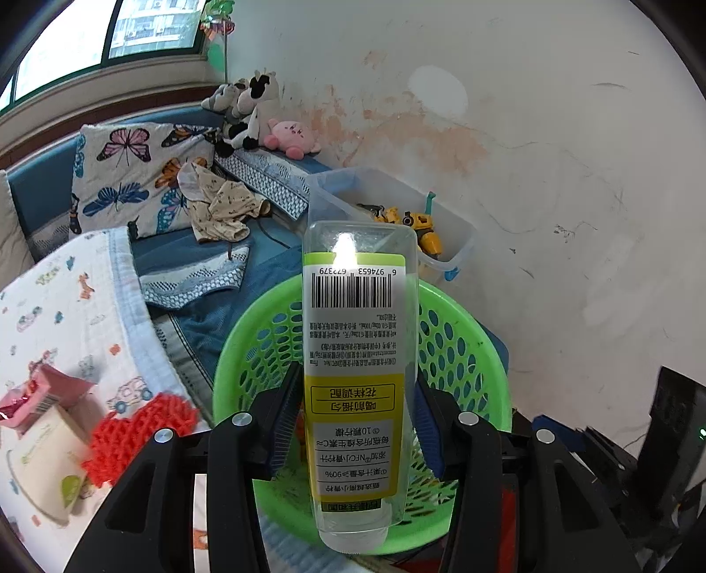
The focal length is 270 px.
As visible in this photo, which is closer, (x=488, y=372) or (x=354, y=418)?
(x=354, y=418)

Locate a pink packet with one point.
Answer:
(39, 396)

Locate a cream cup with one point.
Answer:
(48,462)

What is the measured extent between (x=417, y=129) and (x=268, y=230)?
580mm

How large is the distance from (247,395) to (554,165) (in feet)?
2.654

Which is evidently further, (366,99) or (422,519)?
(366,99)

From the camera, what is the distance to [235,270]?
66.5cm

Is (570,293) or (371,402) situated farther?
(570,293)

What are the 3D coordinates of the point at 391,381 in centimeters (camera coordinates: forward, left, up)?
(9.1, -1.4, -2.8)

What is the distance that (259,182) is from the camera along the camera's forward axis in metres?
0.858

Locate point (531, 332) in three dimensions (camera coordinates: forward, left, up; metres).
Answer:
(0.742, -0.581, -0.103)

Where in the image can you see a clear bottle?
[360,352]

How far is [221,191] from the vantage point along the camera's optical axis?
779mm

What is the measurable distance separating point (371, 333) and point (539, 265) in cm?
78.1

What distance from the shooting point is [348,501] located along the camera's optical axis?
0.286 feet

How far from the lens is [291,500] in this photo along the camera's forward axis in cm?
15.6

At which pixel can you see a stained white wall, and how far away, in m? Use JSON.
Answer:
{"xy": [529, 154], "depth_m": 0.527}

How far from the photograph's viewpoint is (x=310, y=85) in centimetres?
79.4

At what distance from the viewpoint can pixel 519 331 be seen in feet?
2.528

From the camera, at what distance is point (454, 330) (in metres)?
0.286

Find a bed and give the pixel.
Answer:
[66,318]

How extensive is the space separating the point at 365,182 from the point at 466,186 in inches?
13.35
